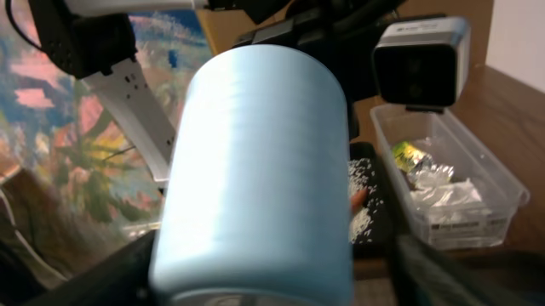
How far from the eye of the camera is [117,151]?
119.3 centimetres

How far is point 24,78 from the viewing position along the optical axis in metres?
1.034

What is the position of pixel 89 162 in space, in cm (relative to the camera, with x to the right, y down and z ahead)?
(-81.3, 5.1, 123.8)

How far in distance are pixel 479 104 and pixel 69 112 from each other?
1390 millimetres

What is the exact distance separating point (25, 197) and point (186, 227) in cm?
164.2

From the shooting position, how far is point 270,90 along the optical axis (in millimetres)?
89

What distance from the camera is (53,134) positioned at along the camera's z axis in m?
1.169

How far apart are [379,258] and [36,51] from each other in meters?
1.253

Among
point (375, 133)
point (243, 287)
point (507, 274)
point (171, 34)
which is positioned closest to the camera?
point (243, 287)

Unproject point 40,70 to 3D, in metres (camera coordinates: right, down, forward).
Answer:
(-0.849, -0.299, 1.012)

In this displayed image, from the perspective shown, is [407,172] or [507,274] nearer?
[507,274]

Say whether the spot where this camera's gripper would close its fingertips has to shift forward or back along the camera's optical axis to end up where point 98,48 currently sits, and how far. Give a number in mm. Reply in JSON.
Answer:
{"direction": "forward", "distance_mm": 236}

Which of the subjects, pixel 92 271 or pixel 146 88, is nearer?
pixel 92 271

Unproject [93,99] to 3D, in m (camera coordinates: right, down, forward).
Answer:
(-0.682, -0.204, 1.060)

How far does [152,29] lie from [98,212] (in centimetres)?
101.0

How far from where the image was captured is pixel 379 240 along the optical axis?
0.437m

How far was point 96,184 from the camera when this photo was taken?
51.40 inches

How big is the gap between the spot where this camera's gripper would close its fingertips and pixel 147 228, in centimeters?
153.2

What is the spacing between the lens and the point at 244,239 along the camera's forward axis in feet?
0.210

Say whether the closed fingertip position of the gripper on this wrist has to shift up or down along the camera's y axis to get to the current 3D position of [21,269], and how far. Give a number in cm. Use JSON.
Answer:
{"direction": "down", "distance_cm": 6.1}

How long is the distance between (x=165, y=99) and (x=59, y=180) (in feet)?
2.506

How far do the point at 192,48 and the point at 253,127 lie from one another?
92.7 centimetres

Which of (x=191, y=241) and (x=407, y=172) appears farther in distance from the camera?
(x=407, y=172)

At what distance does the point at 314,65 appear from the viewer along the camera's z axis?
4.06 inches

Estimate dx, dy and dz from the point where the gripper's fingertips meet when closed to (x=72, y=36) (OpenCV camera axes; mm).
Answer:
(-220, -164, 211)

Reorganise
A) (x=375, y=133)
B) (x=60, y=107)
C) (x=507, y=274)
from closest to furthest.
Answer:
(x=507, y=274)
(x=375, y=133)
(x=60, y=107)

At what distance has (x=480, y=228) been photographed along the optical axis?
1.177 ft
